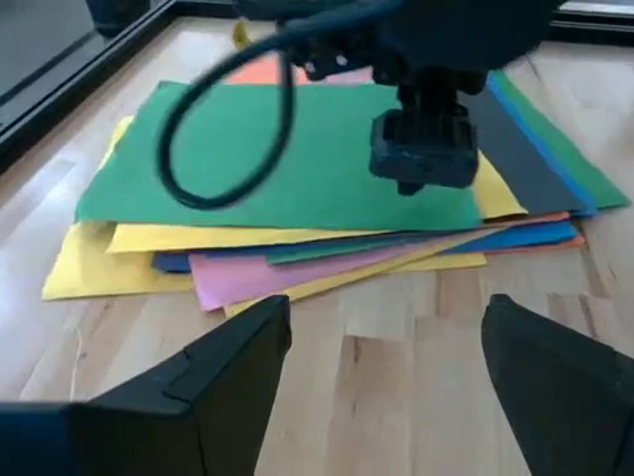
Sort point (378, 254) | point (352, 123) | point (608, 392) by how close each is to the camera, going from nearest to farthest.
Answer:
point (608, 392), point (378, 254), point (352, 123)

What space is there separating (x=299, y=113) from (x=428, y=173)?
24.9 cm

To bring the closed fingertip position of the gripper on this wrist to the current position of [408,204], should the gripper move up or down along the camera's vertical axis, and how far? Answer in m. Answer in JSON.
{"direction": "up", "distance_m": 0.047}

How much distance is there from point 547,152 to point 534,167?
33mm

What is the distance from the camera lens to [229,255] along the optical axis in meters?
0.31

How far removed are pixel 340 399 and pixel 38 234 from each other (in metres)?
0.26

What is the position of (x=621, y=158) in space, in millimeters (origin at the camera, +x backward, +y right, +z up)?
(-389, 290, 76)

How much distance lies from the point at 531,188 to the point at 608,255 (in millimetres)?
77

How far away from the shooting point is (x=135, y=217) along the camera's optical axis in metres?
0.32

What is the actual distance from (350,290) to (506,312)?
0.20m

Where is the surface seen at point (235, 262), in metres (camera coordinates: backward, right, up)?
(-0.302, -0.056, -0.017)

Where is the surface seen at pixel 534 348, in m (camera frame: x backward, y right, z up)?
(-0.077, 0.041, -0.021)

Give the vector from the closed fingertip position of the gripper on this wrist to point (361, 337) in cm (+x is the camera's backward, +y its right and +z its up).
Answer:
(-15.5, 1.1, -4.2)

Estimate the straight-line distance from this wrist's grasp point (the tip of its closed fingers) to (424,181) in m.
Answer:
0.14

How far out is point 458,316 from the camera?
10.73 inches

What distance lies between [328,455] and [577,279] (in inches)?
8.28

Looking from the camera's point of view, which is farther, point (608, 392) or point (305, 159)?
point (305, 159)

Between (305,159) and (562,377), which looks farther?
(305,159)

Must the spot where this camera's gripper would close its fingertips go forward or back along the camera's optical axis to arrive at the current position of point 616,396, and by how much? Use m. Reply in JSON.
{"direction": "back", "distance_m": 0.051}

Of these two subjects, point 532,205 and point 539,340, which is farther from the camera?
point 532,205

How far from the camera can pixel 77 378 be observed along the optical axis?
249 mm

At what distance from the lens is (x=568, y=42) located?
577 mm

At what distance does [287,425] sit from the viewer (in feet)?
0.75

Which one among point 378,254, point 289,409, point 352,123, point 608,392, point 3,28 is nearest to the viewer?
point 608,392

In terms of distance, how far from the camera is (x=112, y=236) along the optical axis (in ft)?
1.08

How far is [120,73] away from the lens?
51.9cm

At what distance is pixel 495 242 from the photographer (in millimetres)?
311
